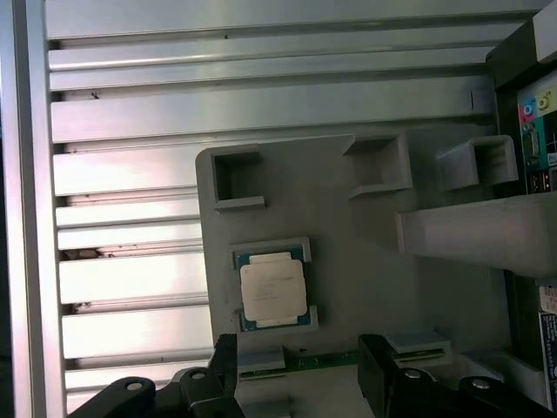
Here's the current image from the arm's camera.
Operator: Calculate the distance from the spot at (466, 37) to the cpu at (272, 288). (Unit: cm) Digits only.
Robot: 24.3
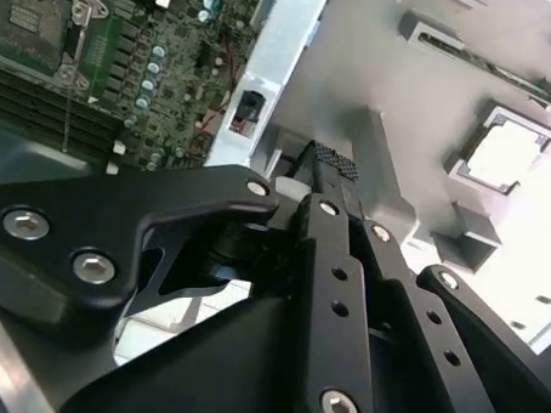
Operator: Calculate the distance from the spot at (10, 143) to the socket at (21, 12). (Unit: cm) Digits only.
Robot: 10.0
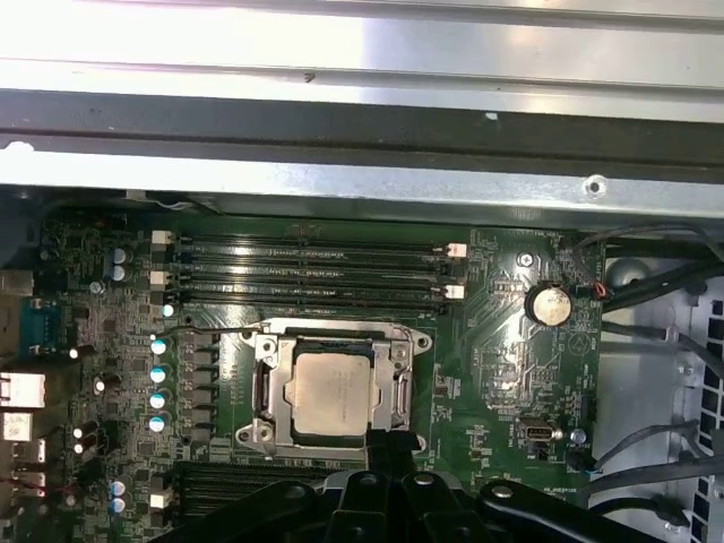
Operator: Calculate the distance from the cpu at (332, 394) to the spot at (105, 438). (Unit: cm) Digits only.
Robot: 12.6
